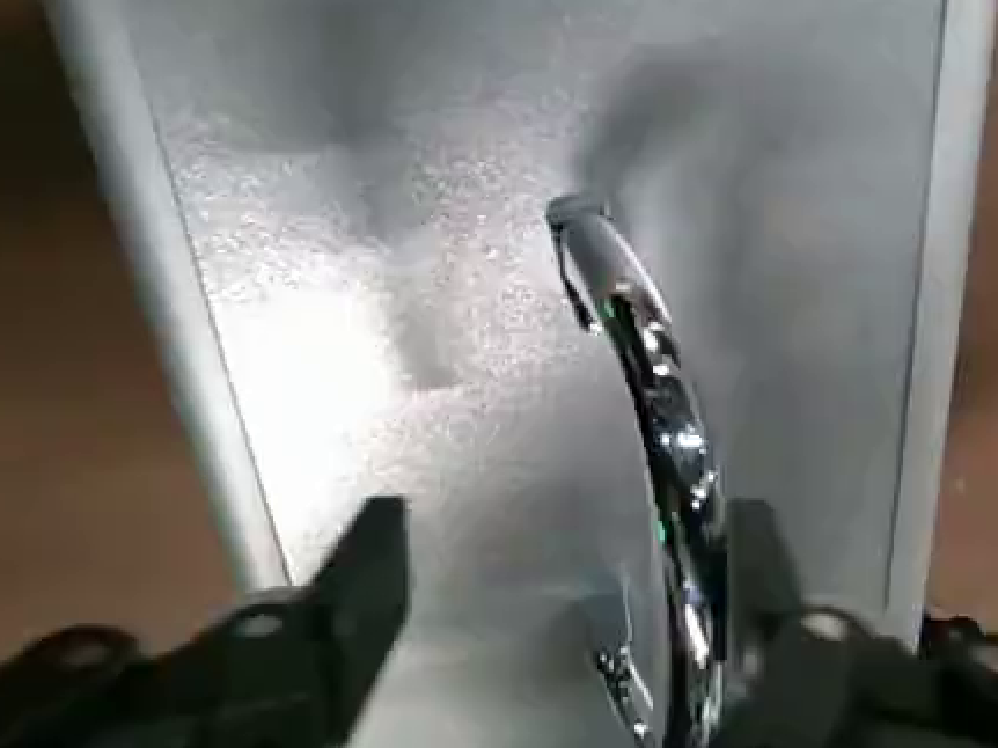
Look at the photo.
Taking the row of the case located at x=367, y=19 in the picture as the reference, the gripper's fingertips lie below it.
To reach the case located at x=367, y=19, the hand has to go left.
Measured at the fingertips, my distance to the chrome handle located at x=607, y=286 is 49 millimetres.
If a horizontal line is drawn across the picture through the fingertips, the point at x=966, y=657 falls below it.
